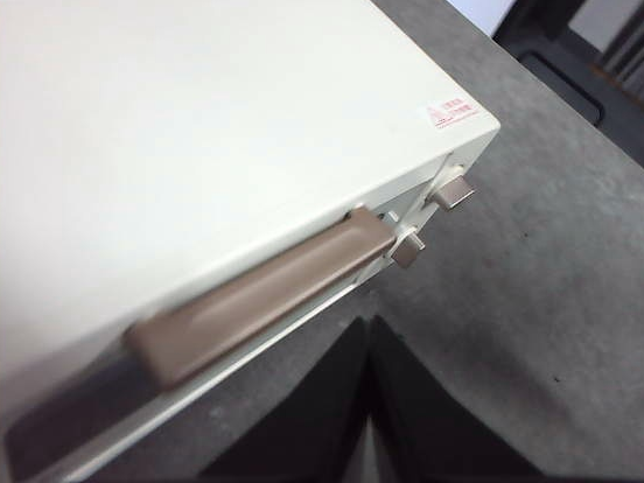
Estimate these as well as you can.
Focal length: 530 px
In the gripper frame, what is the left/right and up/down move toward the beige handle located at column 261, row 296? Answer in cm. 4.6 centimeters left, 4.4 centimeters down
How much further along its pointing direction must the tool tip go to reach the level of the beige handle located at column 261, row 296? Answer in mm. 90 millimeters
